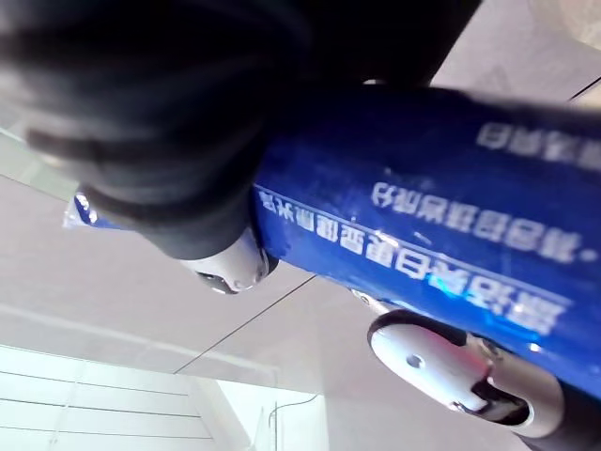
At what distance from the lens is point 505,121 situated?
5.0 cm

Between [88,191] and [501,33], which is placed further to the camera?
[501,33]

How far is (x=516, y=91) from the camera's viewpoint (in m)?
0.550

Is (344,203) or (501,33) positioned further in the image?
(501,33)

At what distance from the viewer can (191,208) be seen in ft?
0.200

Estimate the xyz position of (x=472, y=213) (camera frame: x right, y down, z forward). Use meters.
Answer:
(0.030, -0.004, 0.048)

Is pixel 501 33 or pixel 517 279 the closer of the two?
pixel 517 279

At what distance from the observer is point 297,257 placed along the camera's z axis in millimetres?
77

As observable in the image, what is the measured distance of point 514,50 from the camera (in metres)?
0.498

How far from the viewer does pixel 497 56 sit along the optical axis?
505 mm

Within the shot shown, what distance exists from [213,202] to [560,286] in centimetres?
6.3

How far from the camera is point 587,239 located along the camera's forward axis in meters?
0.040

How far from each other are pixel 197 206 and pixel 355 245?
35 mm

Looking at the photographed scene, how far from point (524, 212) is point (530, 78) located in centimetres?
70.8

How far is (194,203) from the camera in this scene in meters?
0.061

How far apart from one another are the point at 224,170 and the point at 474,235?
0.050m

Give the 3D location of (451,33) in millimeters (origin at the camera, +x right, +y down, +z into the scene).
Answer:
(36, -46, 64)

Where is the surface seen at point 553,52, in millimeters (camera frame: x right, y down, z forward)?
(471, -332, 501)

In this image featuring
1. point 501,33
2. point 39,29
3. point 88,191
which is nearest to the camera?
point 39,29

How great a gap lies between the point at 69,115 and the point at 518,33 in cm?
68.4

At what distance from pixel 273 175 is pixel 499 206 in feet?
0.151

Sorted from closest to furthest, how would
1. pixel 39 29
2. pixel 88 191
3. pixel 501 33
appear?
1. pixel 39 29
2. pixel 88 191
3. pixel 501 33

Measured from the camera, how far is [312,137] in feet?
0.213
